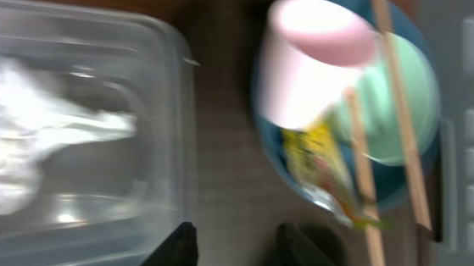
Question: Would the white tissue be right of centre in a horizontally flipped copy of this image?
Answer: Yes.

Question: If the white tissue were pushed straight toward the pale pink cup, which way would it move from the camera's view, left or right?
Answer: Right.

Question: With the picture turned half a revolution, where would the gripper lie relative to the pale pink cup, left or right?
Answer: Right.

